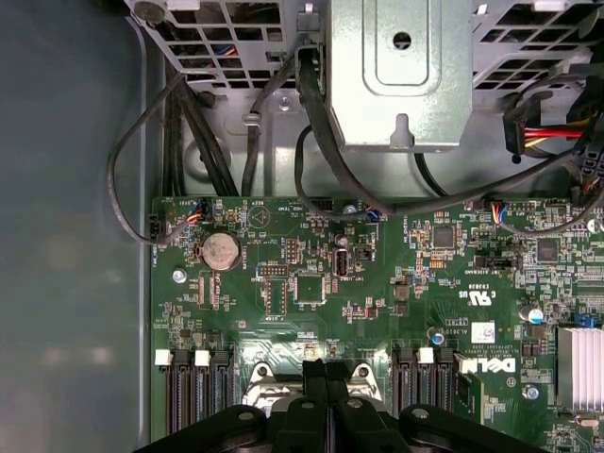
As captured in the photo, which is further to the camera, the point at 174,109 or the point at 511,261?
the point at 174,109

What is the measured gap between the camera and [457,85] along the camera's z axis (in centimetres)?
12.5

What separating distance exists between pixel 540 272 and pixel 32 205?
9.40 inches

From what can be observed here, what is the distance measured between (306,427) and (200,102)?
0.631 ft

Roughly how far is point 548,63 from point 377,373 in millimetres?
180

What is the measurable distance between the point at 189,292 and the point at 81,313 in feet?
0.211

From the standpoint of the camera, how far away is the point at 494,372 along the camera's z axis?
0.205m

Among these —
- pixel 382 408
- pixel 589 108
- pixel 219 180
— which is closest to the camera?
pixel 382 408

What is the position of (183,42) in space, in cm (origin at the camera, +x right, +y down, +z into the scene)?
(-5.2, -8.3, 16.2)

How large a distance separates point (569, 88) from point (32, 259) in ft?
0.888

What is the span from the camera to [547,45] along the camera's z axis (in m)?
0.163

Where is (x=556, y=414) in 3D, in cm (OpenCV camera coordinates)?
(14.1, 10.2, 20.5)

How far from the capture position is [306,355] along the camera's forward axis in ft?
0.674

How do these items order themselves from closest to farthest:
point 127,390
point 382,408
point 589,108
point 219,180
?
1. point 382,408
2. point 589,108
3. point 127,390
4. point 219,180

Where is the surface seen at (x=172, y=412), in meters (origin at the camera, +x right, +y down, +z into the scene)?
(-0.071, 0.100, 0.203)

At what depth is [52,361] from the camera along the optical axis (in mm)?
131

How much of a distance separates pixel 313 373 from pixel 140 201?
12.9cm

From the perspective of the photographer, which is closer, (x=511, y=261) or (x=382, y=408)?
(x=382, y=408)

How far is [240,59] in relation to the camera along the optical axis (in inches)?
7.02

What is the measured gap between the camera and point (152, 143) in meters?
0.210

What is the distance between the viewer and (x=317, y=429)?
92 mm

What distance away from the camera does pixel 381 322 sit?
0.206m

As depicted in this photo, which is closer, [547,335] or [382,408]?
[382,408]
